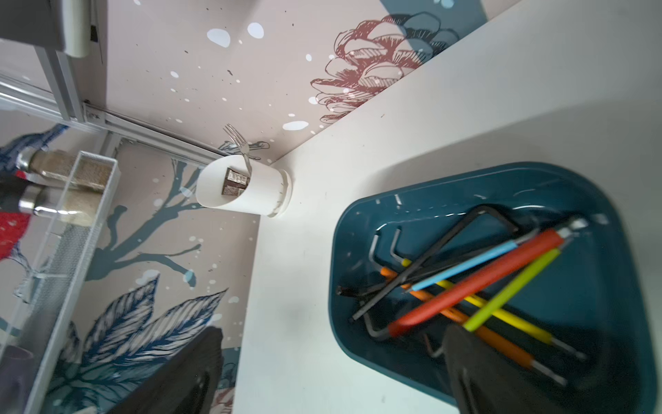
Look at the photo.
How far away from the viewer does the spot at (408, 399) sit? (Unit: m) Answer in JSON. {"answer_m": 0.25}
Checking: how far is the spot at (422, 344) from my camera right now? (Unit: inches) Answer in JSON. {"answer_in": 10}
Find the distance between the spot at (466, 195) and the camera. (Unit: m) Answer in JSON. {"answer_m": 0.23}
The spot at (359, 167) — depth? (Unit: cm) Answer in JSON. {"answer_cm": 39}
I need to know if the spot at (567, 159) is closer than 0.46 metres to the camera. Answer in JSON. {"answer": true}
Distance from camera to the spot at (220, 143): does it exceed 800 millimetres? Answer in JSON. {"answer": false}
